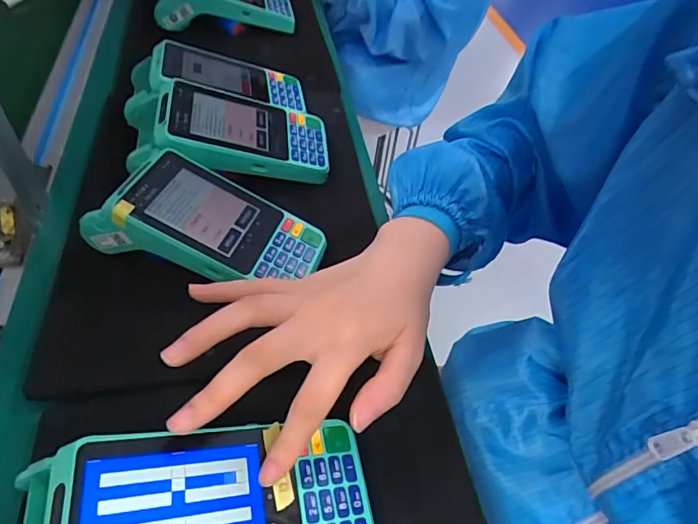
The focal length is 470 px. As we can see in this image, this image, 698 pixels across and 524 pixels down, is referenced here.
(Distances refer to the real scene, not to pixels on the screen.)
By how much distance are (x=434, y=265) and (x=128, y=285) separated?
0.759 ft

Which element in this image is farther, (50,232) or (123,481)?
(50,232)

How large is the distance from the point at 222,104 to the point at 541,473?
1.346 feet

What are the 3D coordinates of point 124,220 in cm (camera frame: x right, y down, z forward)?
(-15.3, -2.9, 32.0)

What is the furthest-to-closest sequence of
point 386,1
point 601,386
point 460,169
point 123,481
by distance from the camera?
point 386,1, point 460,169, point 601,386, point 123,481

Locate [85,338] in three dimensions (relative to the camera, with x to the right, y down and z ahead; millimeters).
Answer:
(-185, 53, 328)

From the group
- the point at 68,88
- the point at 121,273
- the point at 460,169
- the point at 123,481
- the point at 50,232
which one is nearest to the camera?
the point at 123,481

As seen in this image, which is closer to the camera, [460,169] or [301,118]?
[460,169]

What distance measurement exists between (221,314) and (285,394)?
0.06 metres

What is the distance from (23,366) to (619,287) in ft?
1.24

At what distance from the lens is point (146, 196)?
0.33 metres

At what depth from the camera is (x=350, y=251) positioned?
390 millimetres

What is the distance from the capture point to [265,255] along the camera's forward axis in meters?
0.34

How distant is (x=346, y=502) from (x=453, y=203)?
19.7cm

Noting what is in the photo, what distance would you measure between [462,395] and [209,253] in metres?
0.26

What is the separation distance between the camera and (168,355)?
22.5cm

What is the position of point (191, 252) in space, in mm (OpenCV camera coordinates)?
(-110, -7, 327)

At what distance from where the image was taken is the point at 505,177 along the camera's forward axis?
0.37 meters

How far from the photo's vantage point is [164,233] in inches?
12.74

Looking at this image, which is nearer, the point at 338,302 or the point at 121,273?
the point at 338,302

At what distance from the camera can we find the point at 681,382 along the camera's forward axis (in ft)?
0.72

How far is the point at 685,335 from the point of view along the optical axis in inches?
8.62

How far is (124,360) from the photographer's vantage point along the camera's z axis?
0.32 m
